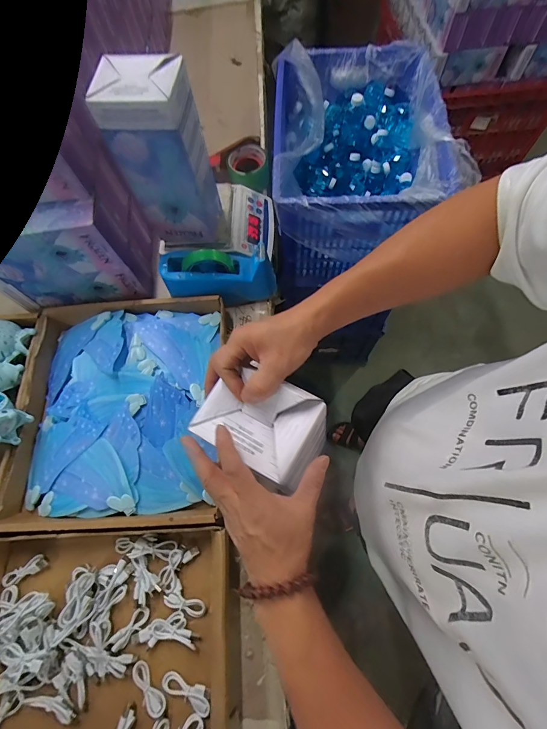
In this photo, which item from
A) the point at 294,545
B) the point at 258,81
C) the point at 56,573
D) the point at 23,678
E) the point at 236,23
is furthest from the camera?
the point at 236,23

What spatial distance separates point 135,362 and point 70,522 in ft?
0.84

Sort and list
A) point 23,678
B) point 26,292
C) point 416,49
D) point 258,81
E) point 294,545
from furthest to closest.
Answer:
point 258,81 → point 416,49 → point 26,292 → point 23,678 → point 294,545

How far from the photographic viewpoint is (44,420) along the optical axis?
1.913 feet

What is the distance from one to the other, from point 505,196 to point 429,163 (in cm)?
54.3

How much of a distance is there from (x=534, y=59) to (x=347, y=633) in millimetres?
2252

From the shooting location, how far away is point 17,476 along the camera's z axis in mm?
545

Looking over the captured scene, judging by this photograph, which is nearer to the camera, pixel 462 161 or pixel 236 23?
pixel 462 161

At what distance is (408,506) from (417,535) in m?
0.02

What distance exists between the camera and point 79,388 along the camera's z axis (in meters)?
0.56

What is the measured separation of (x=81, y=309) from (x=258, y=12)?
122.2 centimetres

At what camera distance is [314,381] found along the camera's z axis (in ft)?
4.35

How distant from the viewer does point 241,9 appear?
1.15 m

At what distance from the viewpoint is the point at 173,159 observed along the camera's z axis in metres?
0.48

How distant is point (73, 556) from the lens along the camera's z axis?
534 mm

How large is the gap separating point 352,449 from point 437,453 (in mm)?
1056

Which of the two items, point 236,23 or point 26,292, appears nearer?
point 26,292

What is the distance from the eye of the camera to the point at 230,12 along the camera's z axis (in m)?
1.15

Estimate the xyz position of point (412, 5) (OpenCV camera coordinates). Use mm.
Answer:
(592, -1532, 1434)

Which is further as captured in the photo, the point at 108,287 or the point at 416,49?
the point at 416,49

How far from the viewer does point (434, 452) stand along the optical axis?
0.911 ft

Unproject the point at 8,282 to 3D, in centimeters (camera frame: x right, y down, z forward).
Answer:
(-47.5, -14.7, 60.3)

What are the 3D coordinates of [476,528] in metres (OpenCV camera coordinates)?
(0.131, 0.106, 0.217)
